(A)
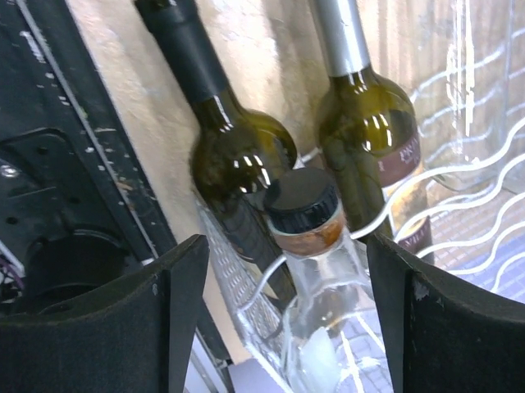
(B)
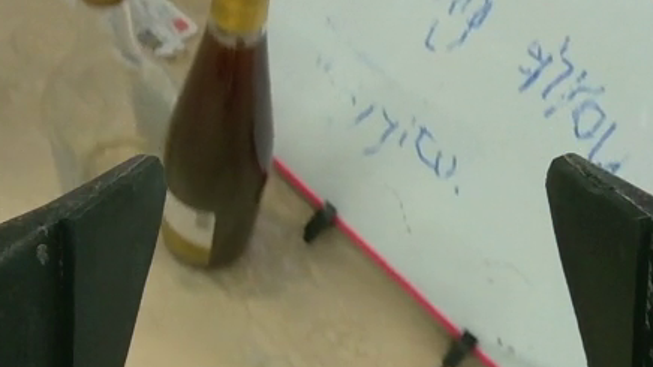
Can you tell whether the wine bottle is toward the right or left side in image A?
Right
